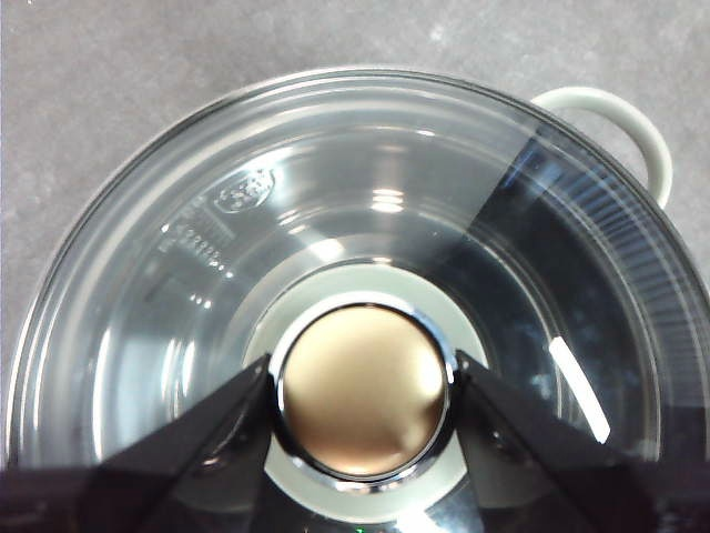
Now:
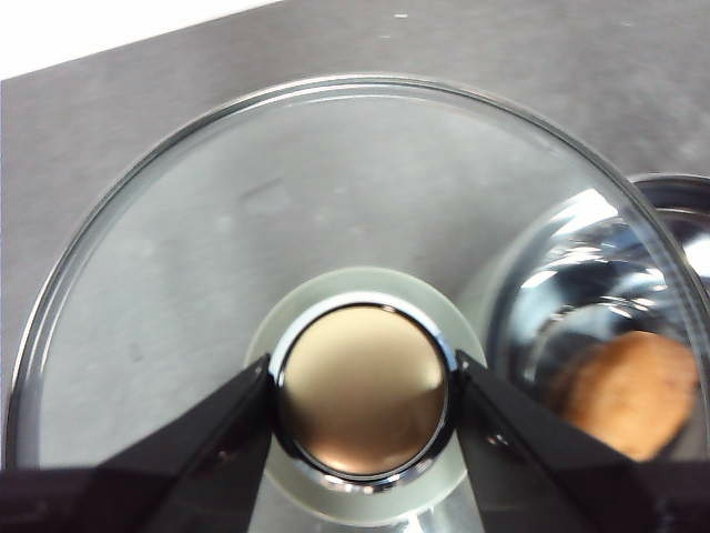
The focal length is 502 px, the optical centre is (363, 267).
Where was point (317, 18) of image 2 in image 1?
out of view
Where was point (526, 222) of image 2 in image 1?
hidden
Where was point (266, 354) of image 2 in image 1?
on the gripper
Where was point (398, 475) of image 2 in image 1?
moved
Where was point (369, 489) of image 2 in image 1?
moved
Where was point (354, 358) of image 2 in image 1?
moved
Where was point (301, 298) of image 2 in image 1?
moved
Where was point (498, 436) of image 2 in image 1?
on the gripper
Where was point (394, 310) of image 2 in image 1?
moved
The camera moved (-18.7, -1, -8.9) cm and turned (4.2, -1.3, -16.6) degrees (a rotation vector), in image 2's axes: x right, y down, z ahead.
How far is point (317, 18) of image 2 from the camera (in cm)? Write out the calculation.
Same point in image 1: out of view, so can't triangulate
Estimated depth ≈ 49.6 cm
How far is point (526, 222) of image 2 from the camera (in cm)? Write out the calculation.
Same point in image 1: hidden, so can't triangulate
Estimated depth ≈ 43.4 cm
